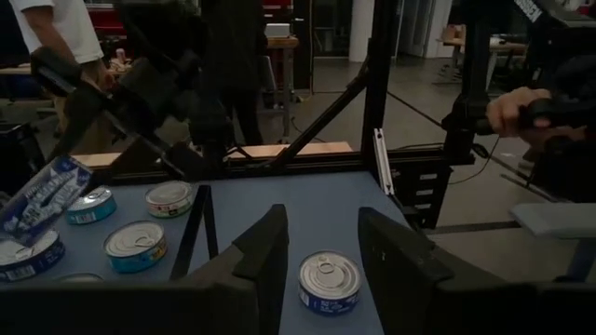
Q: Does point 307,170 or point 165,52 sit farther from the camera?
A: I'd go with point 307,170.
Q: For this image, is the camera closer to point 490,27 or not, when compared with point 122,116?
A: Nope
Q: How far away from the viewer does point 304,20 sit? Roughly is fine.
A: Close to 3707 mm.
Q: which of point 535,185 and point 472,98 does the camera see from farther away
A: That's point 535,185.
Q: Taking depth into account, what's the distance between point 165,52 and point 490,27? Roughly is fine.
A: It's about 655 mm.
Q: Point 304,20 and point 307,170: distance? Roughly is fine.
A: approx 3528 mm
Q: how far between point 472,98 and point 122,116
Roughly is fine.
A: 690 mm
